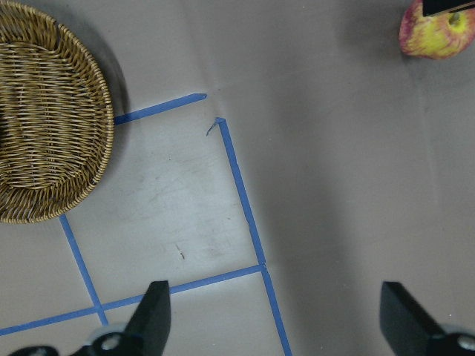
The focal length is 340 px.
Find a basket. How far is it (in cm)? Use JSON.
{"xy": [56, 115], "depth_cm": 41.2}
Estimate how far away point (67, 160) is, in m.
0.424
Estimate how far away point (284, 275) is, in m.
0.454
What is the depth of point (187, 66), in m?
0.404
